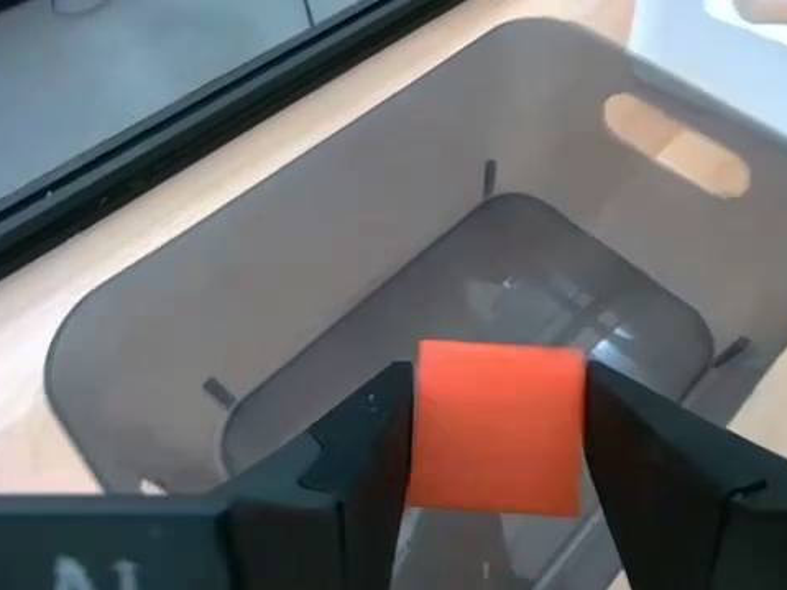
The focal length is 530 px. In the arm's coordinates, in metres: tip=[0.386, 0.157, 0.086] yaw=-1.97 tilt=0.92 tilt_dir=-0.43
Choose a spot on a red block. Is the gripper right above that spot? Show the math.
Red block: pixel (497, 423)
Going straight down, the gripper lands at: (490, 393)
Error right in the image ≈ 0.000 m
Error up in the image ≈ -0.010 m
Image right, in the arm's axes = (cos(yaw), sin(yaw)) = (cos(-1.97), sin(-1.97)) = (-0.389, -0.921)
Image up, in the arm's axes = (-sin(yaw), cos(yaw)) = (0.921, -0.389)
Move = error right × image right + error up × image up = 0.000 × (-0.389, -0.921) + (-0.010) × (0.921, -0.389) = (-0.009, 0.004) m
Target = tip + move = (0.386, 0.157) + (-0.009, 0.004) = (0.377, 0.161) m
Distance to move = √((-0.009)² + 0.004²) = 0.010 m
Lined up (within 0.02 m)? 0.010 < 0.02, so yes
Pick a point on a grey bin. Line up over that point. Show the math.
Grey bin: pixel (766, 247)
Going straight down, the gripper lands at: (490, 393)
Error right in the image ≈ 0.099 m
Error up in the image ≈ 0.067 m
Image right, in the arm's axes = (cos(yaw), sin(yaw)) = (cos(-1.97), sin(-1.97)) = (-0.389, -0.921)
Image up, in the arm's axes = (-sin(yaw), cos(yaw)) = (0.921, -0.389)
Move = error right × image right + error up × image up = 0.099 × (-0.389, -0.921) + 0.067 × (0.921, -0.389) = (0.023, -0.117) m
Target = tip + move = (0.386, 0.157) + (0.023, -0.117) = (0.409, 0.040) m
Distance to move = √(0.023² + (-0.117)²) = 0.119 m
Lined up to begin with (within 0.02 m)? 0.119 ≥ 0.02, so no
